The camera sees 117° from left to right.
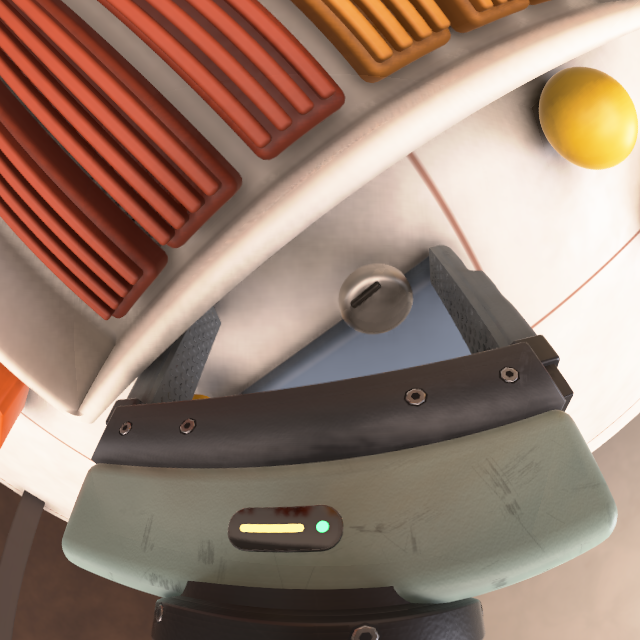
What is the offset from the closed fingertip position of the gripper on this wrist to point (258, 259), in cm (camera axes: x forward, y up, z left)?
(-6.9, 0.0, 1.6)

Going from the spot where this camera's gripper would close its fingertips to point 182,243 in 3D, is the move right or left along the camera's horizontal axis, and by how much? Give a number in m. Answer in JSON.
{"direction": "left", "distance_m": 0.055}

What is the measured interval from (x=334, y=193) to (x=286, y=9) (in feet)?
0.312

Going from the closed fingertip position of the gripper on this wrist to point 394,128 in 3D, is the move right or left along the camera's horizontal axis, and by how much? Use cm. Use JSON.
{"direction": "right", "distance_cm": 1.9}

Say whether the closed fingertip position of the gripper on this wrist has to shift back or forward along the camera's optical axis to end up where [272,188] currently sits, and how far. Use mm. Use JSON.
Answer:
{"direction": "back", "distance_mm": 40}

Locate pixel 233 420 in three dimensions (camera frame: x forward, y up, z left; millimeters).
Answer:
(64, -22, 19)

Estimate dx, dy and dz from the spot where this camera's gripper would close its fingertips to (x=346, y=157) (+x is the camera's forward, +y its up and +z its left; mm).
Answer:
(-82, 24, -8)

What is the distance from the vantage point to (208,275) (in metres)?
0.084

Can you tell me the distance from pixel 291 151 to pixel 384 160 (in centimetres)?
6.4

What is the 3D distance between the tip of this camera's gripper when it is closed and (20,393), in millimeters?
243

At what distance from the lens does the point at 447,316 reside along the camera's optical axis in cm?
16.3

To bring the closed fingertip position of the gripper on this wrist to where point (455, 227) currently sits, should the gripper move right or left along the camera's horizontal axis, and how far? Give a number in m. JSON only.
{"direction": "right", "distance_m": 0.074}

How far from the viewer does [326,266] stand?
16.1 centimetres

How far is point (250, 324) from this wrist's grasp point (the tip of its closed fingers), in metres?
0.050

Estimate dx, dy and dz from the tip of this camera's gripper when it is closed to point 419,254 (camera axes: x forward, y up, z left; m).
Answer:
(0.009, 0.019, -0.055)

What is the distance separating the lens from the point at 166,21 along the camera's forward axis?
0.064 metres

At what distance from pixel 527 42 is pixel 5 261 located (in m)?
0.249

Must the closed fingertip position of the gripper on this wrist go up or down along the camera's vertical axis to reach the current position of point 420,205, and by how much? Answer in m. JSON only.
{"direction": "up", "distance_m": 0.041}

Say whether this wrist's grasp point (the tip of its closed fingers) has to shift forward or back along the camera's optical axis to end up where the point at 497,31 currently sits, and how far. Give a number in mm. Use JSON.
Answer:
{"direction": "back", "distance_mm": 68}

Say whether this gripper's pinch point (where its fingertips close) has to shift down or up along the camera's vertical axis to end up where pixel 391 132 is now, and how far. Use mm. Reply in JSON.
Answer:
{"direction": "up", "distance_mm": 30}
